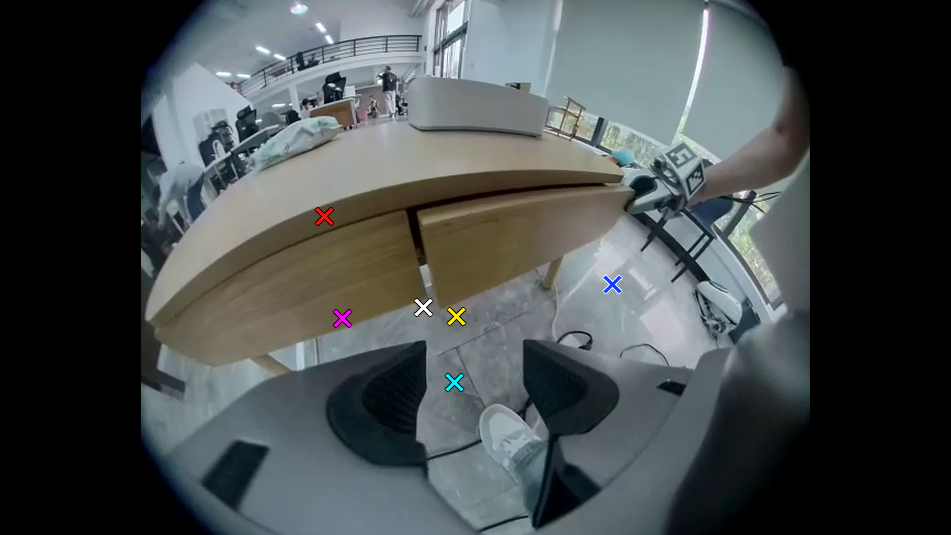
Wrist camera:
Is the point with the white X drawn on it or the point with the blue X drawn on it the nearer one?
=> the point with the white X drawn on it
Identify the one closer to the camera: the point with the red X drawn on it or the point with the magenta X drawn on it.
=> the point with the red X drawn on it
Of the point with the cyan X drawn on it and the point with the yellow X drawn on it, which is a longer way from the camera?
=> the point with the yellow X drawn on it
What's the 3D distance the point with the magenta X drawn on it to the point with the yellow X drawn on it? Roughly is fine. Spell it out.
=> thirty-nine centimetres
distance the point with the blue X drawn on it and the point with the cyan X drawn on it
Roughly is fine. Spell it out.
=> seventy-eight centimetres
